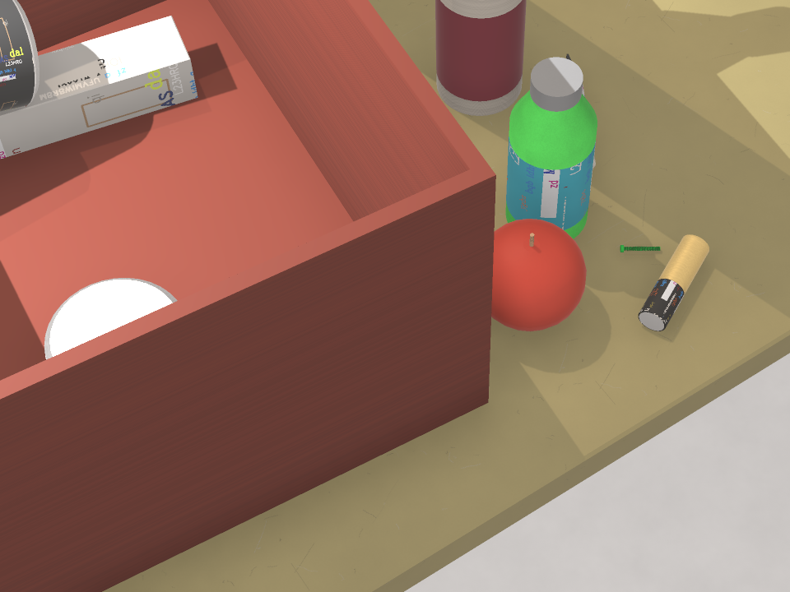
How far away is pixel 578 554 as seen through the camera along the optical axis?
5.900 ft

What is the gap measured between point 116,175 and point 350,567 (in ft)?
1.046

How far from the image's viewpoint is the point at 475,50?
1063 millimetres

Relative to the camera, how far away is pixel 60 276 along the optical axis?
105.1 centimetres

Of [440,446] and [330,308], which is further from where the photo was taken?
[440,446]

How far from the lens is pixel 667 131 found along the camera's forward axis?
1.105 metres

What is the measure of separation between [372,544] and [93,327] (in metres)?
0.209

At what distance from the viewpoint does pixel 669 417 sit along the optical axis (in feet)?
3.286

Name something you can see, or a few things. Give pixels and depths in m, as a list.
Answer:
- battery (673,283): 1.016 m

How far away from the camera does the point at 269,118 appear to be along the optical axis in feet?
3.664

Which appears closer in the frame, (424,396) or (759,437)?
(424,396)

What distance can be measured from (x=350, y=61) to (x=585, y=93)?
25.3cm

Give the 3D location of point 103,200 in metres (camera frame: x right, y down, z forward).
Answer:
(-0.188, -0.062, 1.083)

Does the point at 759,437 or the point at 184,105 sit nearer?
the point at 184,105

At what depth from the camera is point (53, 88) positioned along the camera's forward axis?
1084mm

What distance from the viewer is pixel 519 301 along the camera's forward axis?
978 millimetres

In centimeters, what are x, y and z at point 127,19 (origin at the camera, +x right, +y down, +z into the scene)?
(-18.6, -19.3, 117.0)

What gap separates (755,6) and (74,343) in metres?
0.526
